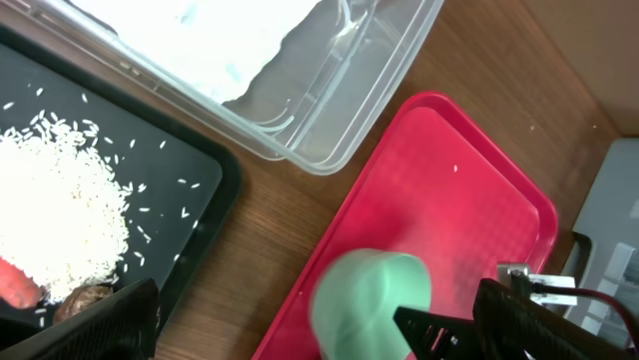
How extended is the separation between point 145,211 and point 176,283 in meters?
0.062

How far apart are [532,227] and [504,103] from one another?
168 millimetres

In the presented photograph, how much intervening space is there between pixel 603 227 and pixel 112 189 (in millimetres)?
573

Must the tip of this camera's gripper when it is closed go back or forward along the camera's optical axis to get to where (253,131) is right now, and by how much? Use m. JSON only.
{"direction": "forward", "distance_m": 0.084}

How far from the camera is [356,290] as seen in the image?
28.5 centimetres

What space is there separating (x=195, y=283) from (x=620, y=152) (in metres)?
0.584

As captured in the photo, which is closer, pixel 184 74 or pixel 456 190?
pixel 184 74

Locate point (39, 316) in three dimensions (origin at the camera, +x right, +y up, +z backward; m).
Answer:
(-0.196, -0.095, -0.224)

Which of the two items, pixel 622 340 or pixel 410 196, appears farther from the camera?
pixel 622 340

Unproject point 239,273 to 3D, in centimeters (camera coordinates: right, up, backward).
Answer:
(-7.1, -8.1, -28.3)

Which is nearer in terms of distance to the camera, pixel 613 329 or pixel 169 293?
pixel 169 293

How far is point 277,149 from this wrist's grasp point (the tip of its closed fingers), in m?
0.103

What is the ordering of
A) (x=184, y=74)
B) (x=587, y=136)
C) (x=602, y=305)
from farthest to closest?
(x=587, y=136) → (x=602, y=305) → (x=184, y=74)

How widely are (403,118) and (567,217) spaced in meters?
0.314

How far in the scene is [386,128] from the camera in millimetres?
322

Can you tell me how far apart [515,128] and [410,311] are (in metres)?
0.265

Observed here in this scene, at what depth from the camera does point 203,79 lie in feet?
0.747

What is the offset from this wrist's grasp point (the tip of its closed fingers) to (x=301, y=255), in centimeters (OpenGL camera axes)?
(-1.7, -3.6, -20.9)

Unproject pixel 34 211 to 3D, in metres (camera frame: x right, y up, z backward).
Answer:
(-0.195, -0.021, -0.219)

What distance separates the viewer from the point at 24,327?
0.222 meters

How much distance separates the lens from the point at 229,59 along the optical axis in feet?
0.785

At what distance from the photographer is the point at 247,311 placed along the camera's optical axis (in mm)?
289

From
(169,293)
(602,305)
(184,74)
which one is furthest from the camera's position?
(602,305)

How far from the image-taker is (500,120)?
38.8cm

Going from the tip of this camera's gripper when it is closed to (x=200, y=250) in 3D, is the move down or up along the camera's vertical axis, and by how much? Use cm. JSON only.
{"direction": "down", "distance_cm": 2.2}

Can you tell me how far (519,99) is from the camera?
397mm

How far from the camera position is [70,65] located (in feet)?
0.722
